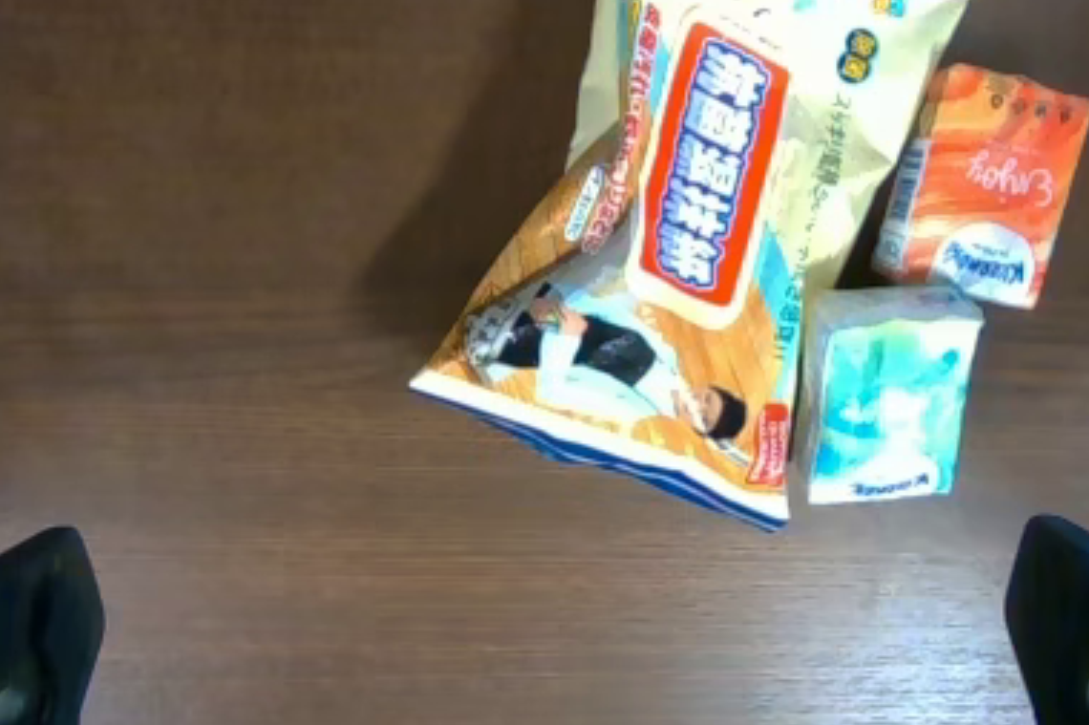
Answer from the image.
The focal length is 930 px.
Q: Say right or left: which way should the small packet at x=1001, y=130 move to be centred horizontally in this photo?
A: Left
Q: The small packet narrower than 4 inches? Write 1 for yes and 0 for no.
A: 1
